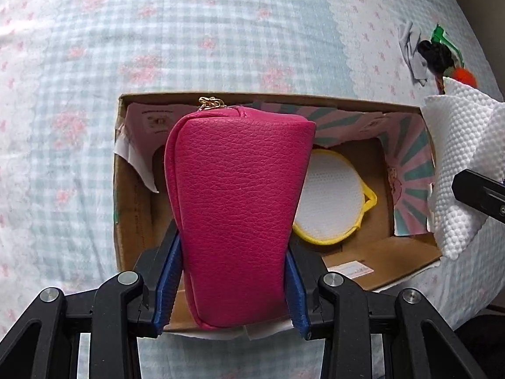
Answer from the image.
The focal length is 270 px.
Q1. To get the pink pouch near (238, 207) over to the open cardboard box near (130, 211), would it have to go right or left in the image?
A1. left

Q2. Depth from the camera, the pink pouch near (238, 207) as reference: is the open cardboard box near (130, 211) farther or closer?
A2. farther

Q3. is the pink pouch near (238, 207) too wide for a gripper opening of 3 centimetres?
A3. yep

